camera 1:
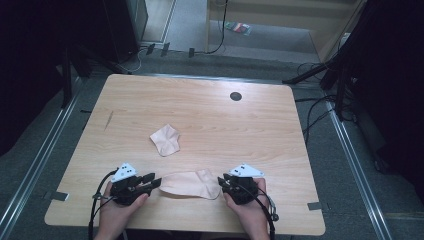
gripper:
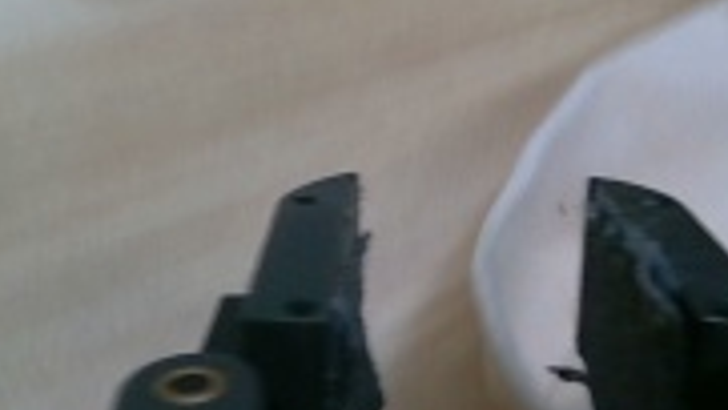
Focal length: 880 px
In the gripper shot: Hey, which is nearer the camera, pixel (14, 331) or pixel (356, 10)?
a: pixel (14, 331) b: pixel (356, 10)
a
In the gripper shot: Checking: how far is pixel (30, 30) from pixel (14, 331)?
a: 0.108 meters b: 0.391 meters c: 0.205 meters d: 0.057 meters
d
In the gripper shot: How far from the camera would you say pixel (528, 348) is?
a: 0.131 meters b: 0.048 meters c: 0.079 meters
a
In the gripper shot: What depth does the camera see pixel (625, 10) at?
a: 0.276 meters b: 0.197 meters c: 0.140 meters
b
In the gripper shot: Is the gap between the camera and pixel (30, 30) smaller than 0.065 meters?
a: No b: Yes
a
